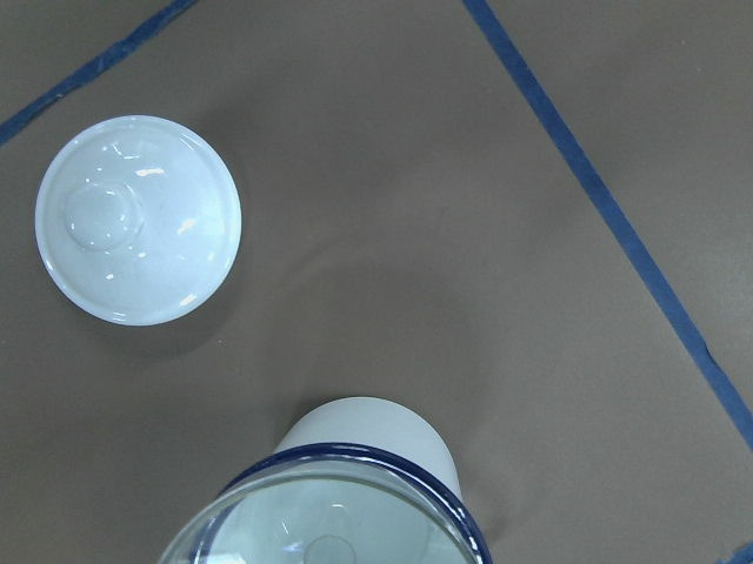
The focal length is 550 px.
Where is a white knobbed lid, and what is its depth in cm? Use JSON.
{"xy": [138, 220], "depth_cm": 25.2}
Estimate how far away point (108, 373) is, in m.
0.294
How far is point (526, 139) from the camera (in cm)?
27.6
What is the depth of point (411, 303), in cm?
28.2
